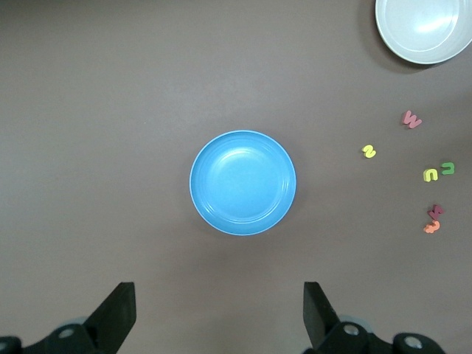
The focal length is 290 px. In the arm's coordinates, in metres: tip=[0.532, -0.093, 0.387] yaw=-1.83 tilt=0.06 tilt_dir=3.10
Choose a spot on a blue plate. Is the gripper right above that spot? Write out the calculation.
Blue plate: pixel (243, 180)
Where the gripper would land: (230, 182)
Gap right in the picture ≈ 0.026 m
Gap up in the picture ≈ 0.004 m
Picture right, in the arm's axes = (cos(yaw), sin(yaw)) = (cos(-1.83), sin(-1.83)) = (-0.256, -0.967)
Picture up, in the arm's axes = (-sin(yaw), cos(yaw)) = (0.967, -0.256)
Move = gap right * picture right + gap up * picture up = 0.026 * (-0.256, -0.967) + 0.004 * (0.967, -0.256) = (-0.003, -0.026) m
Target = tip + move = (0.532, -0.093) + (-0.003, -0.026) = (0.529, -0.119) m
Length of the move = sqrt((-0.003)^2 + (-0.026)^2) = 0.026 m
Lined up (within 0.02 m)? 0.026 >= 0.02, so no
